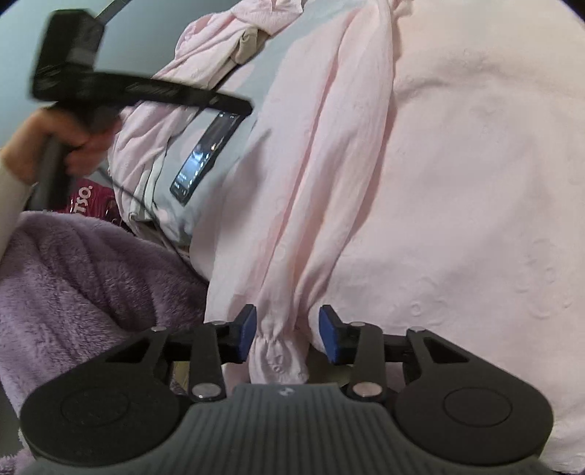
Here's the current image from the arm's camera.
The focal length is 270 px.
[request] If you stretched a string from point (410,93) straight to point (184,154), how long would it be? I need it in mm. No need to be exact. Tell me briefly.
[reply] roughly 353 millimeters
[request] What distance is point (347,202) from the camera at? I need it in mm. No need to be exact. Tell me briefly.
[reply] It's about 195 millimeters away.
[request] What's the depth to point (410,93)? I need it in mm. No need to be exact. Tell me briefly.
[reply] That's 194 millimeters.
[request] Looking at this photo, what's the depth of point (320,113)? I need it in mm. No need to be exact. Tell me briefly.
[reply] Its depth is about 218 millimeters.
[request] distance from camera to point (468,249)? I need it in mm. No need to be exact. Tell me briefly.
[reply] Depth: 136 millimeters.
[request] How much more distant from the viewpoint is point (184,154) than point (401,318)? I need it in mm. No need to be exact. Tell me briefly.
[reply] Around 261 millimeters deeper.
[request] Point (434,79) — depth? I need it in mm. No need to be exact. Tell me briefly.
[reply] About 186 millimeters.
